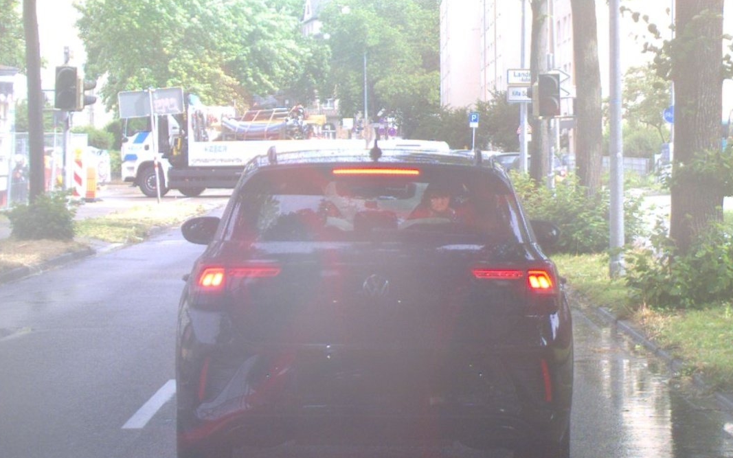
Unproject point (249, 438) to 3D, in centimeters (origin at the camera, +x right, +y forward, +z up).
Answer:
(-49, 984, -87)

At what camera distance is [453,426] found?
9.77 metres

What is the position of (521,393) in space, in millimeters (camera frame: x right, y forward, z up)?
(654, 9892, -690)

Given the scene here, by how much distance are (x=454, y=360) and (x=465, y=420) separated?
0.25 m

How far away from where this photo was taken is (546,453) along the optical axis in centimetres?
987

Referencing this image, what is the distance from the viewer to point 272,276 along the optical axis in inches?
389

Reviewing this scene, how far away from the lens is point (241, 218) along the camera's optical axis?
9.90 metres

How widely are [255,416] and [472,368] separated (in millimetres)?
928

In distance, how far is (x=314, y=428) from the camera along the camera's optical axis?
9795mm

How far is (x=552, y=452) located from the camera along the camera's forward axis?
9843 mm

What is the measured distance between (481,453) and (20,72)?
215 ft

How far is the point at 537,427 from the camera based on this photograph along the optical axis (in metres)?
9.83

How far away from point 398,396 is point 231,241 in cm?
97

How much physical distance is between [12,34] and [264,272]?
6698cm

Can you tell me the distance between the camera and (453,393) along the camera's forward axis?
9631 mm

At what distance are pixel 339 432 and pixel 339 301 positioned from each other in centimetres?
54

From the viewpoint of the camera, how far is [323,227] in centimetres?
982

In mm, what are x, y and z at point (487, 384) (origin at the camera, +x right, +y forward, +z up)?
(505, 9845, -648)
